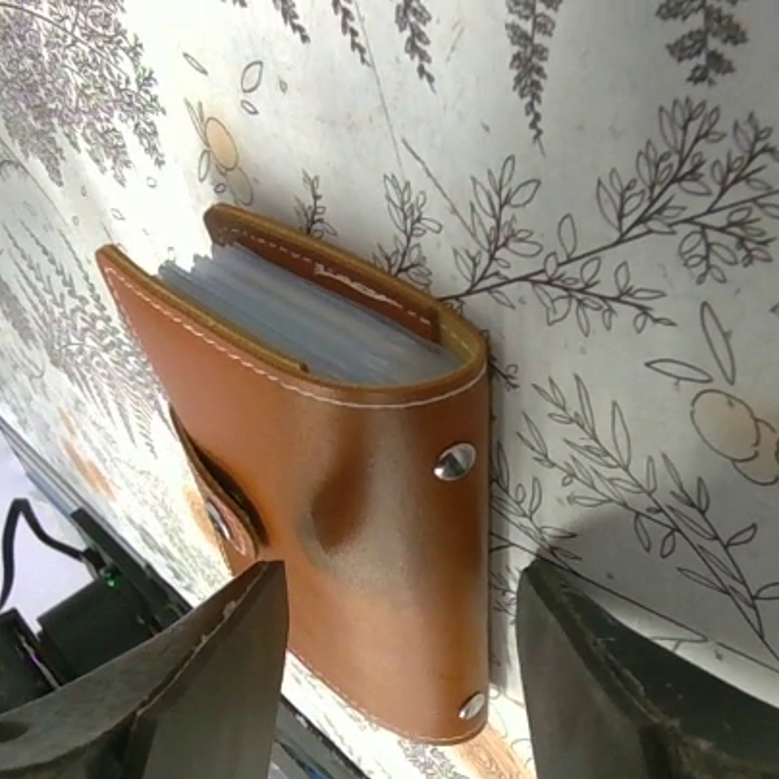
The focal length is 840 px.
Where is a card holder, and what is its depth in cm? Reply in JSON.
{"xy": [338, 463], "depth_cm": 12.6}
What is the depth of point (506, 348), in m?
0.121
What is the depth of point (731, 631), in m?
0.116
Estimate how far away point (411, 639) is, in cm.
15.5
